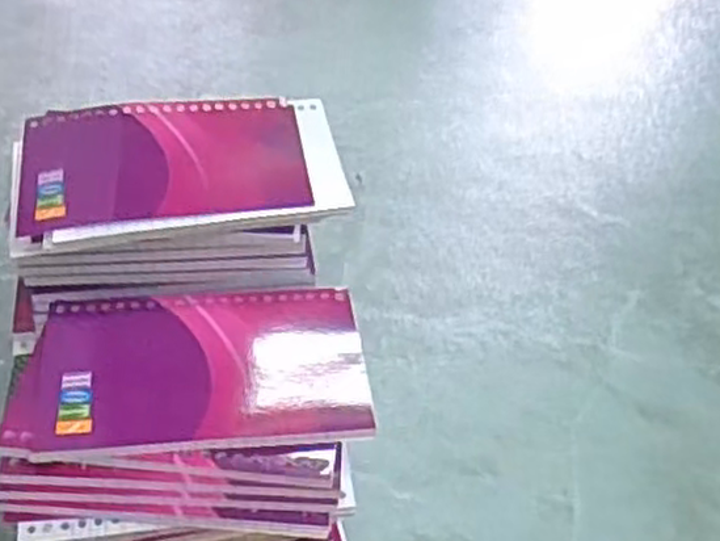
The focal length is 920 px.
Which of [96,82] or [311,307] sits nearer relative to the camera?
[311,307]

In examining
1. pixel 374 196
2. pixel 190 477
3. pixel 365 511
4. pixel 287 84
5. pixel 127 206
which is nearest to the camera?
pixel 190 477

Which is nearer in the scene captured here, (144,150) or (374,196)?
(144,150)

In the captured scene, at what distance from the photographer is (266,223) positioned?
413mm

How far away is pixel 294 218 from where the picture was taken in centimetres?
41.5

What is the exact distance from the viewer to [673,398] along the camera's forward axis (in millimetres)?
521

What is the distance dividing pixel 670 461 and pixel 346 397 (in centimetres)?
21.3

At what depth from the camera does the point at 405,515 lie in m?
0.454

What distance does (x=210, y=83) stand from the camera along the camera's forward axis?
735 millimetres

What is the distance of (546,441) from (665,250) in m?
0.191

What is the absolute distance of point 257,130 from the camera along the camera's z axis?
44.8 centimetres

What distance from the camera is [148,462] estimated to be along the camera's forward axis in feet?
1.147

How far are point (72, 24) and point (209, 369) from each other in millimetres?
535

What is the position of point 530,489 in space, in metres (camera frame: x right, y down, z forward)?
(0.086, 0.110, 0.471)

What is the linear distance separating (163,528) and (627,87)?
0.556 meters

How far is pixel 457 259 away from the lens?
1.964ft

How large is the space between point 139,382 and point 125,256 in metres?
0.069

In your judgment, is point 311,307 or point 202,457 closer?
point 202,457

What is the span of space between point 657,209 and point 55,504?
1.501 ft

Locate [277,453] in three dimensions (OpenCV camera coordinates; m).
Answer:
(-0.032, 0.070, 0.354)

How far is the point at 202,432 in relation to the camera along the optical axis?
35.5cm

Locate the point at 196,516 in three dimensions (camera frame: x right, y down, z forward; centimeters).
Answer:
(-6.3, 9.4, 35.3)

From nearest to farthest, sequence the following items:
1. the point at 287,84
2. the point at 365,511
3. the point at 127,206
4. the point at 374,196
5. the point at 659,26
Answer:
the point at 127,206 < the point at 365,511 < the point at 374,196 < the point at 287,84 < the point at 659,26
